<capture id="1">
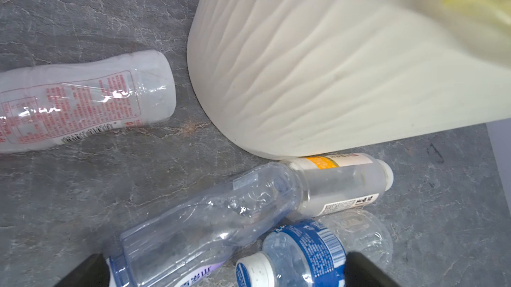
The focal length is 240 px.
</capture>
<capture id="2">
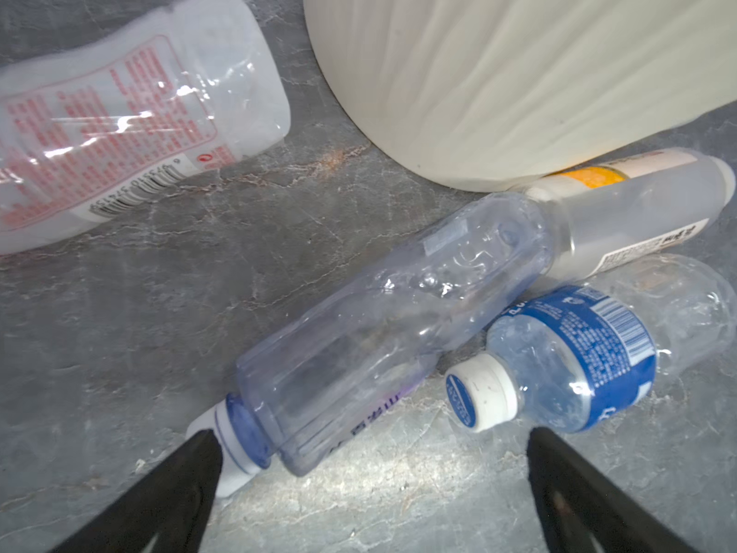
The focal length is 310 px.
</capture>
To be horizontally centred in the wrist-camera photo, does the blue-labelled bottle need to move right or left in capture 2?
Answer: left
